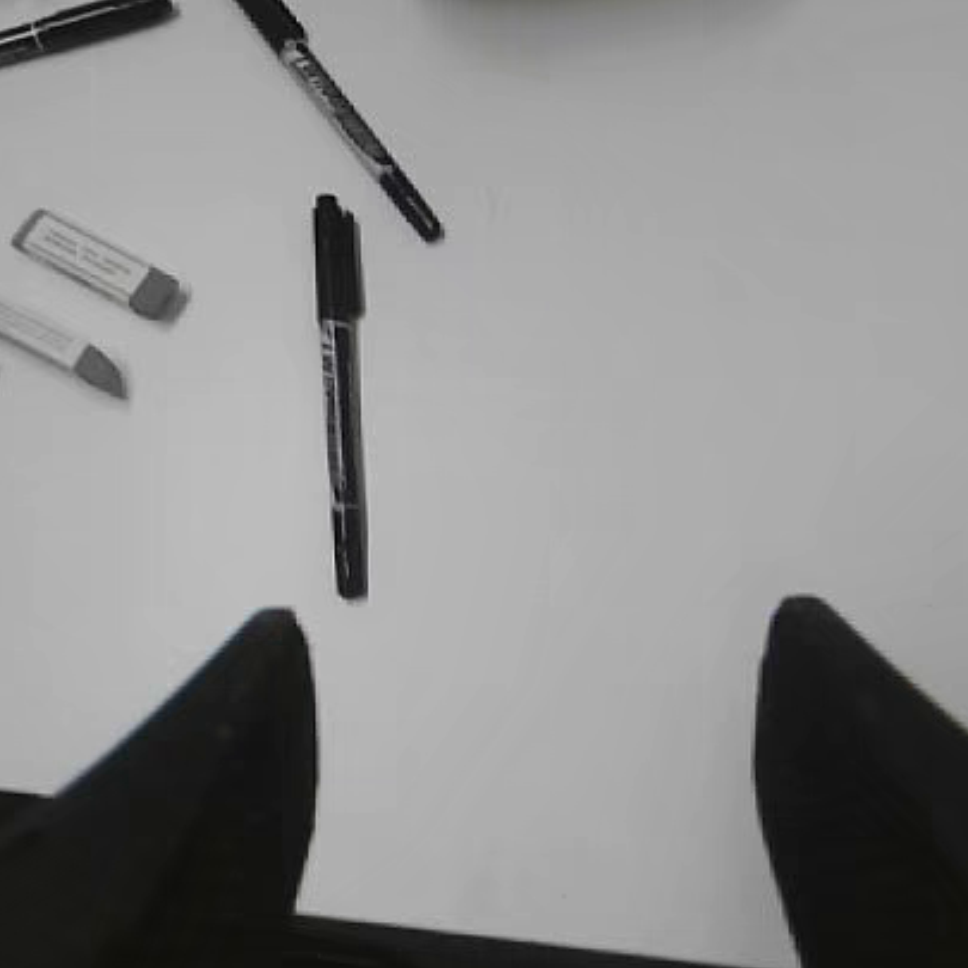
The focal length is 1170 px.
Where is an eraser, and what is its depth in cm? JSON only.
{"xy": [132, 283], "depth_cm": 39.9}
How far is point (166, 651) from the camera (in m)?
0.372
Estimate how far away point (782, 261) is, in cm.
40.9
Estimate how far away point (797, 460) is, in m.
0.387
